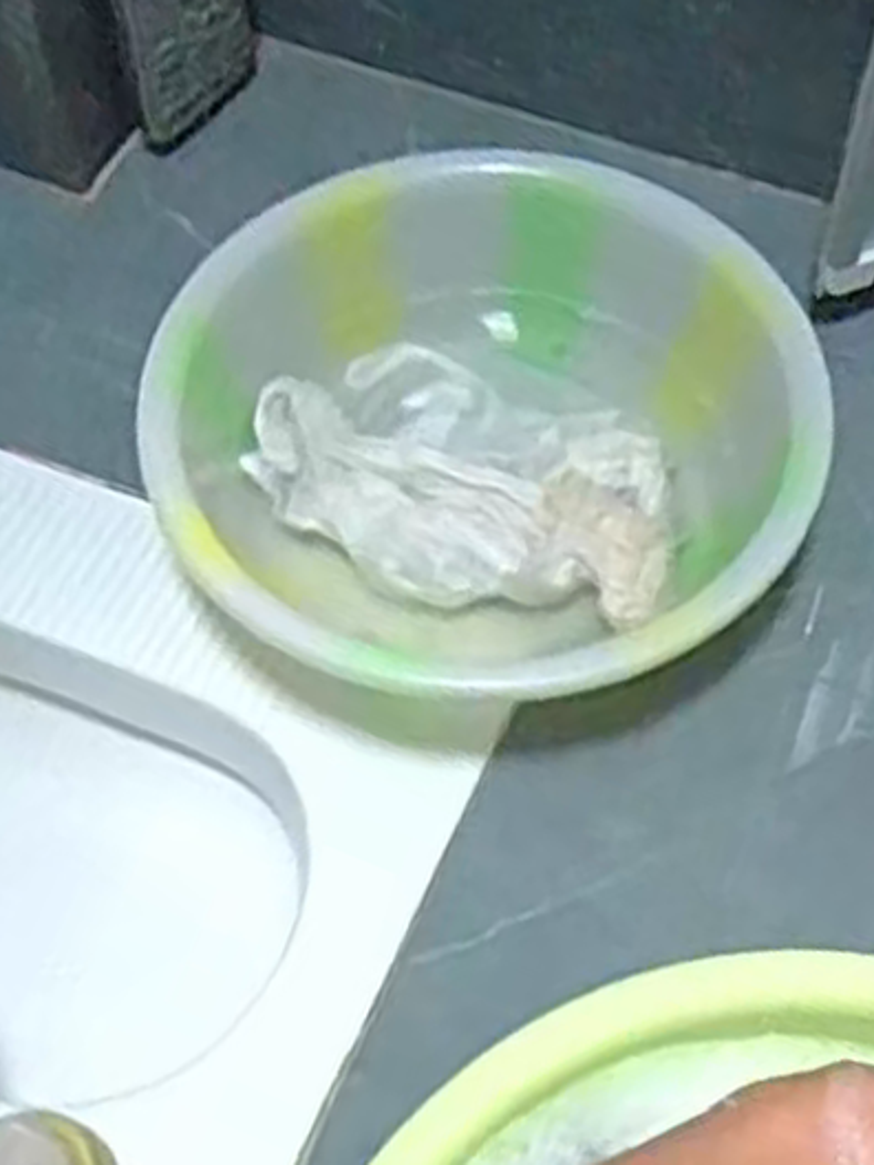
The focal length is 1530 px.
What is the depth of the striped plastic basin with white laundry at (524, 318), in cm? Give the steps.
Endpoints: (137, 423), (836, 423)
Physical size ≈ 39.3 cm
Apparent size = 836 - 137 = 699 px
Distance = focal length × physical size / apparent size = 1530 × 39.3 / 699 = 86.0 cm
